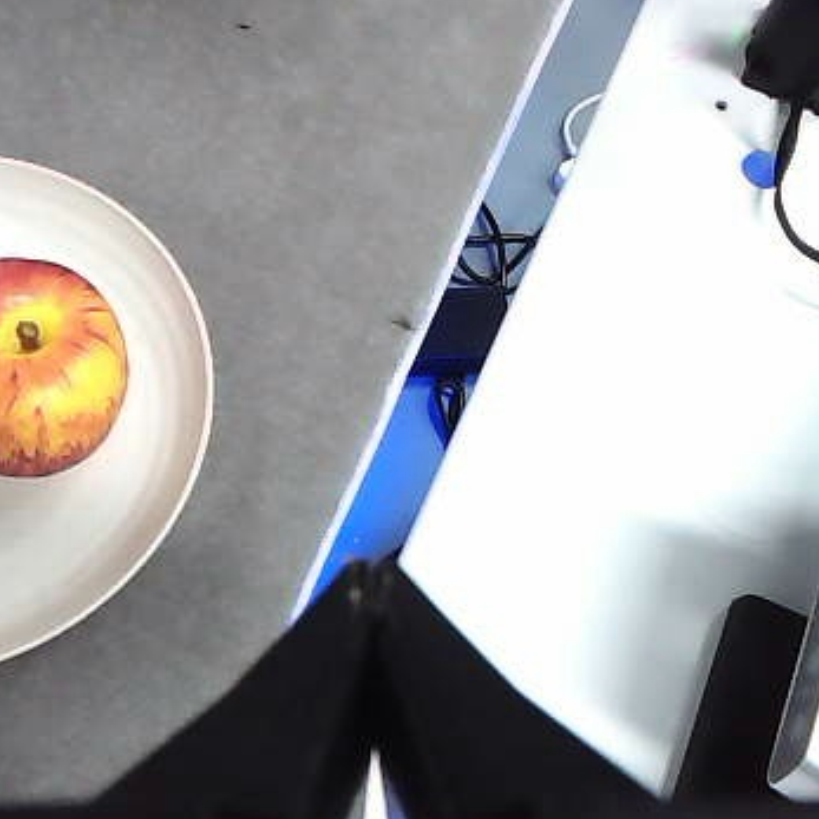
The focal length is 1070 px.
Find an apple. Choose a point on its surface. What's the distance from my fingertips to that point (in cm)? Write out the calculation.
Where the fingertips would meet: at (370, 595), depth ≈ 13.3 cm
Apple: at (20, 359), depth ≈ 36.1 cm
Ahead = object depth − fingertip depth = 36.1 − 13.3 = 22.8 cm
Right of the fingertips ≈ -11.8 cm
Down from the fingertips ≈ -3.3 cm
Distance = √(ahead² + right² + down²) = √(22.8² + (-11.8)² + (-3.3)²) = 25.9 cm
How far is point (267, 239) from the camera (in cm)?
45.3
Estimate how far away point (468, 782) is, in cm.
8.1
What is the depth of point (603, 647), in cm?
40.7
